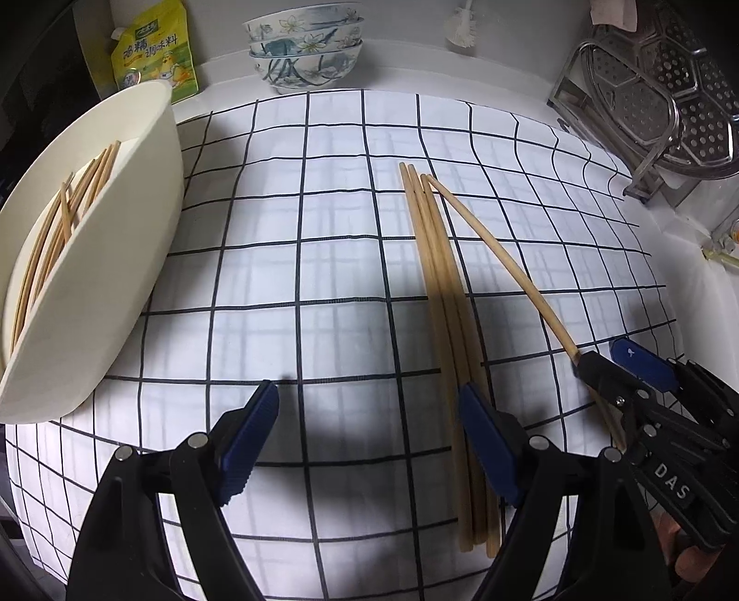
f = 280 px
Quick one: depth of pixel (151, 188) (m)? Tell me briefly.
From the lens, pixel (151, 188) is about 0.099m away.

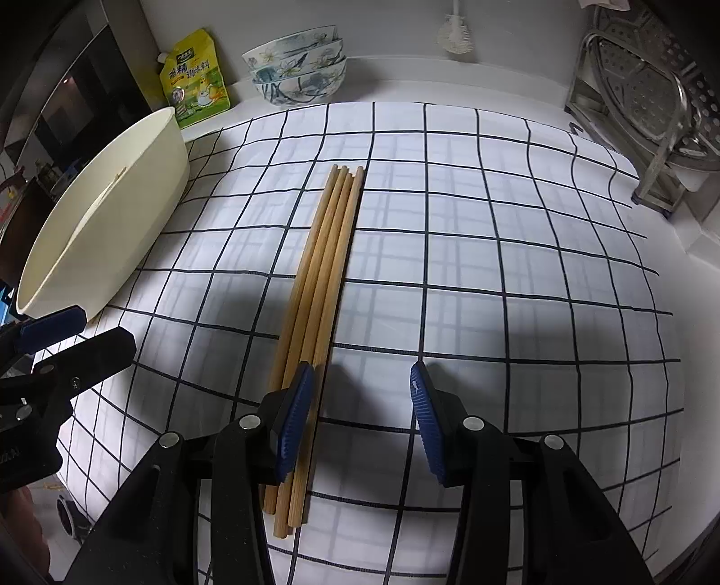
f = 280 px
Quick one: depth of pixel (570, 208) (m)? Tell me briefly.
From the lens, pixel (570, 208) is about 0.168m away.

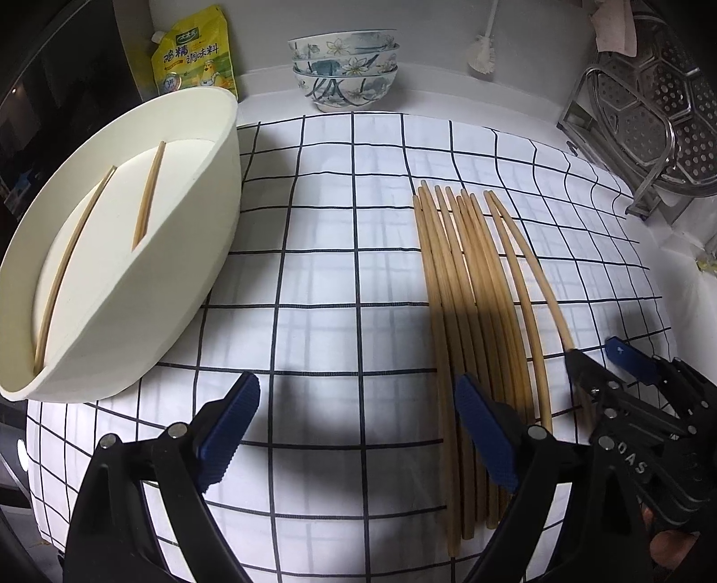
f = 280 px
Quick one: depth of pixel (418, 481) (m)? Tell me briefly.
From the lens, pixel (418, 481) is about 0.117m away.

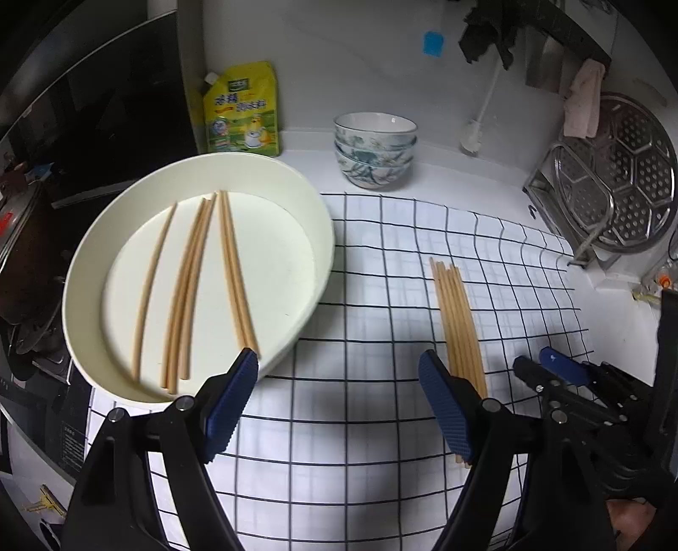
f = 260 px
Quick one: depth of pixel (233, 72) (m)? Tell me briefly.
From the lens, pixel (233, 72) is about 0.290m away.

